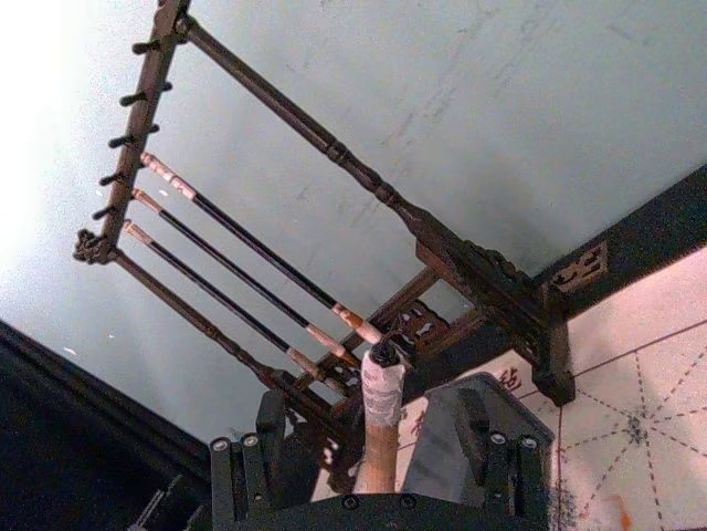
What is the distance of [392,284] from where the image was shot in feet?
1.59

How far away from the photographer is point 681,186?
30.5 centimetres

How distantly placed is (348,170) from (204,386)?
0.66 meters

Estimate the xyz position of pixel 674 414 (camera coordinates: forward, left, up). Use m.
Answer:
(0.200, -0.150, -0.069)

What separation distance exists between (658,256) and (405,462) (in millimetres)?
253

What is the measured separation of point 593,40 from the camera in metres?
0.29

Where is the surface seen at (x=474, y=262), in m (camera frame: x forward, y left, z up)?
(0.284, -0.081, 0.002)

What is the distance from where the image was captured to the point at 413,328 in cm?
34.2

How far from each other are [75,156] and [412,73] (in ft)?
1.47

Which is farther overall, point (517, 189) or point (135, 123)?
point (517, 189)

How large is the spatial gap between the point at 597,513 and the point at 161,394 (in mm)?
879

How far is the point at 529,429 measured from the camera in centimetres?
24.4

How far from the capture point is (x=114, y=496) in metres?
0.88

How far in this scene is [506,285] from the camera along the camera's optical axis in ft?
0.97

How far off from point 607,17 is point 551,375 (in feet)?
0.76

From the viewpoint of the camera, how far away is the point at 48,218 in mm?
652

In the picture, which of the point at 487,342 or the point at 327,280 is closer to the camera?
the point at 487,342

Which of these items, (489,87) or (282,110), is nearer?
(282,110)

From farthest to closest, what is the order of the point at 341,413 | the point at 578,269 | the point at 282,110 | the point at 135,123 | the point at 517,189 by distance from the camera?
the point at 341,413, the point at 517,189, the point at 578,269, the point at 135,123, the point at 282,110

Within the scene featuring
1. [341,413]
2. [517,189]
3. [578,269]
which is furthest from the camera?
[341,413]

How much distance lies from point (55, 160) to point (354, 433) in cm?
51.2

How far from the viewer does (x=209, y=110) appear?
0.43 meters

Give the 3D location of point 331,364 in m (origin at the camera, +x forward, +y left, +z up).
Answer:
(0.397, 0.017, -0.090)
